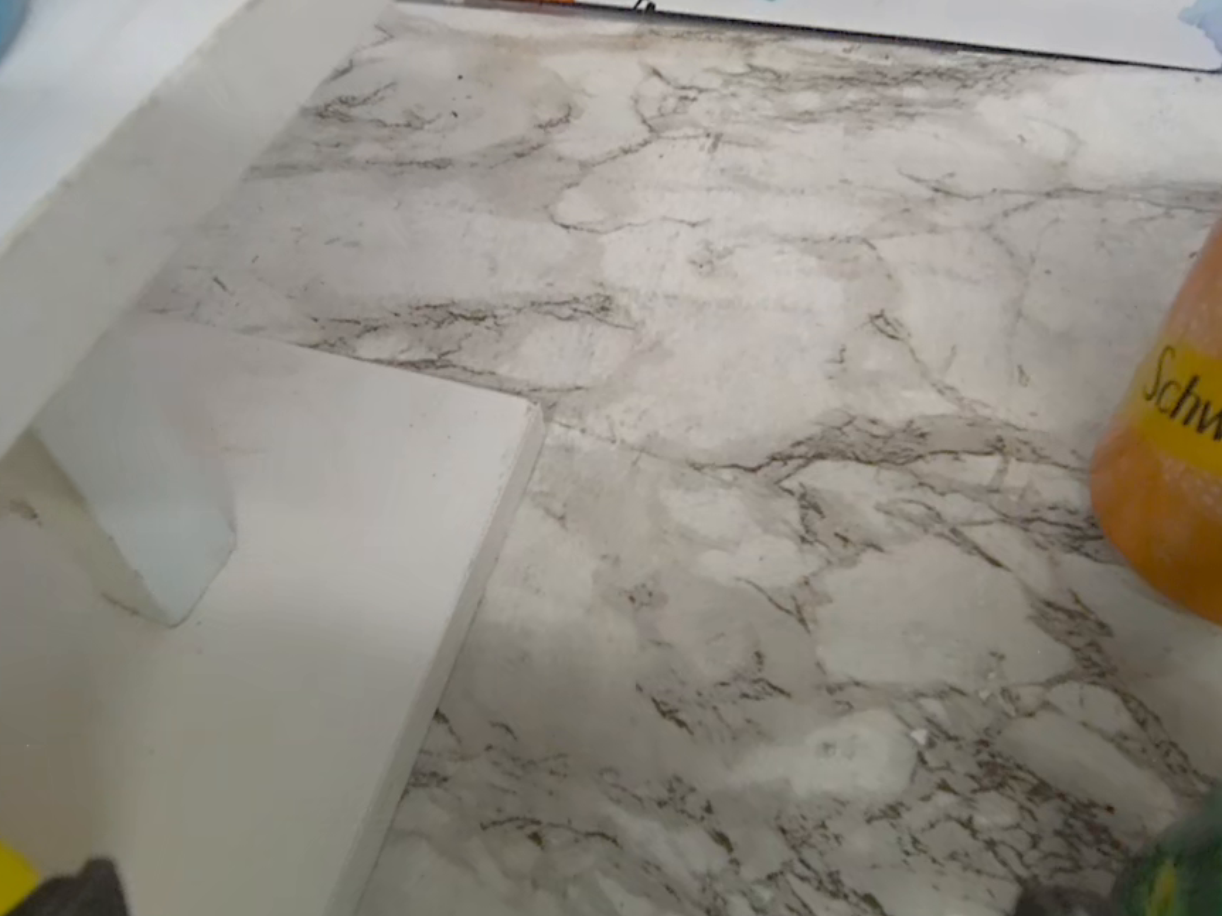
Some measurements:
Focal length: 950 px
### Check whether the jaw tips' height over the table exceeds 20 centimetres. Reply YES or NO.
NO.

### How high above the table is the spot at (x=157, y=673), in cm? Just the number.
1.5

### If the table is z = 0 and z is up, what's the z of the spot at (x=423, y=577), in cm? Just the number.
1.5

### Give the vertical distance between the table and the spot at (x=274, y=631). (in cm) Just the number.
1.5

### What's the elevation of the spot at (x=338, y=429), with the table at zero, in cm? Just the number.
1.5

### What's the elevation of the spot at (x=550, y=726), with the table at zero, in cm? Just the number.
0.0

